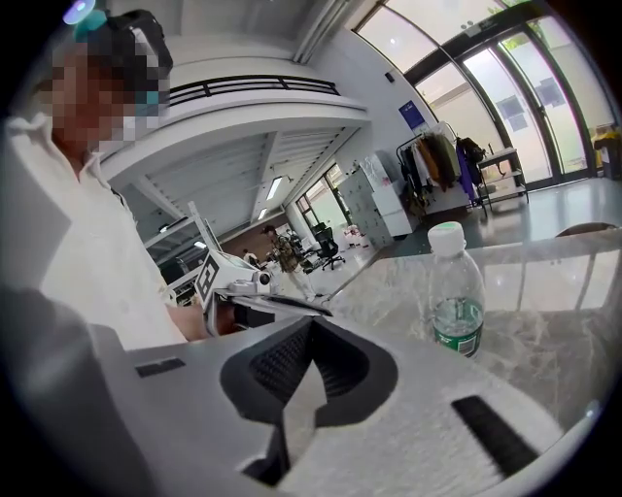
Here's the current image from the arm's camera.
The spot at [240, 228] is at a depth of 4.4 m.
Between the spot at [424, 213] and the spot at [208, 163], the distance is 3.8 m.
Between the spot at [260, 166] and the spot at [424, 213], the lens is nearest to the spot at [424, 213].
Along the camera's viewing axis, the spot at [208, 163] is 1.9 m out.
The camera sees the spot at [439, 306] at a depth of 0.1 m.
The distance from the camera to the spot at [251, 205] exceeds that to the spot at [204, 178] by 2.1 m.
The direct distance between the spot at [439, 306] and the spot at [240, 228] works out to 4.9 m.
